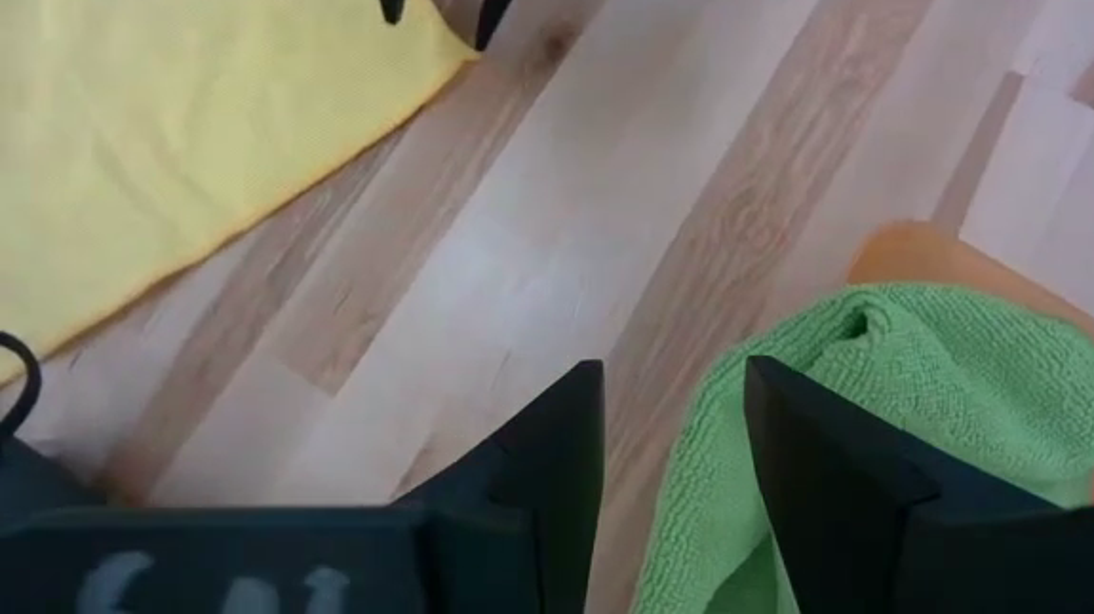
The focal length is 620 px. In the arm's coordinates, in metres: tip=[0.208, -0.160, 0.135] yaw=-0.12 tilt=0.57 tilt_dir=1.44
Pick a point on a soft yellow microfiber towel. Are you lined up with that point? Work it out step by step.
Soft yellow microfiber towel: at (210, 69)
Where the gripper would land: (640, 404)
Error right in the picture ~ -0.204 m
Error up in the picture ~ 0.159 m
Picture right, in the arm's axes = (cos(yaw), sin(yaw)) = (cos(-0.12), sin(-0.12)) = (0.993, -0.120)
Picture up, in the arm's axes = (-sin(yaw), cos(yaw)) = (0.120, 0.993)
Move = error right * picture right + error up * picture up = -0.204 * (0.993, -0.120) + 0.159 * (0.120, 0.993) = (-0.183, 0.182) m
Target = tip + move = (0.208, -0.160) + (-0.183, 0.182) = (0.025, 0.022) m
Length of the move = sqrt((-0.183)**2 + 0.182**2) = 0.258 m
Lined up (within 0.02 m)? 0.258 >= 0.02, so no
